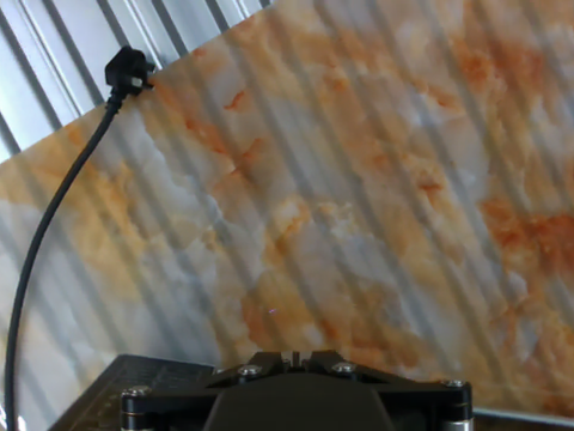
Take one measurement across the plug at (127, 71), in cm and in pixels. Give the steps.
Real size ≈ 3.5 cm
Endpoints: (106, 81), (148, 62)
Size in pixels = √((148 − 106)² + (81 − 62)²) = 46 px
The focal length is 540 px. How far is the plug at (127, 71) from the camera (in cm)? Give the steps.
Distance from the camera = focal length × real size / size in pixels = 540 × 3.5 / 46 = 41.1 cm
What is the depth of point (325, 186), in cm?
46.6
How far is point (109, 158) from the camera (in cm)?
45.4
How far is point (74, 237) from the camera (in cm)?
45.6
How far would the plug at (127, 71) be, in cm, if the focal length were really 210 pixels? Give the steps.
Distance from the camera = focal length × real size / size in pixels = 210 × 3.5 / 46 = 16.0 cm
